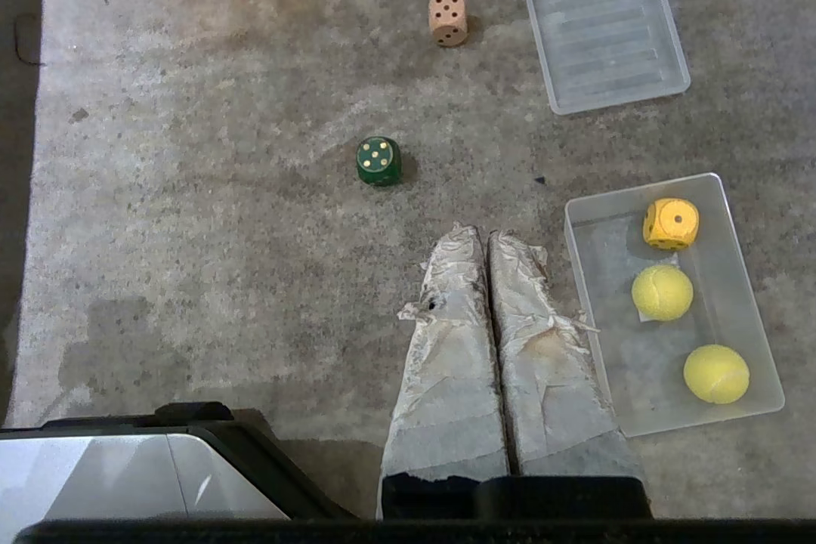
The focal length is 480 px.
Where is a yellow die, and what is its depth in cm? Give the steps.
Pixel: (669, 227)
Edge pixels: (670, 198), (670, 250)
Size in pixels = 250 − 198 = 52 px
Physical size ≈ 6.4 cm
Distance from the camera = focal length × physical size / size in pixels = 480 × 6.4 / 52 = 59.1 cm
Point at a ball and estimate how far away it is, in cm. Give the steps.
Pixel: (716, 369)
Edge pixels: (716, 344), (716, 403)
Size in pixels = 403 − 344 = 59 px
Physical size ≈ 6.5 cm
Distance from the camera = focal length × physical size / size in pixels = 480 × 6.5 / 59 = 52.9 cm
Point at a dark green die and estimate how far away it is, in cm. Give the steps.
Pixel: (377, 153)
Edge pixels: (379, 136), (379, 186)
Size in pixels = 186 − 136 = 50 px
Physical size ≈ 6.3 cm
Distance from the camera = focal length × physical size / size in pixels = 480 × 6.3 / 50 = 60.5 cm
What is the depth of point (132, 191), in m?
0.689
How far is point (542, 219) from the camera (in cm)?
63.2
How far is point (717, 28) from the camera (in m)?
0.657
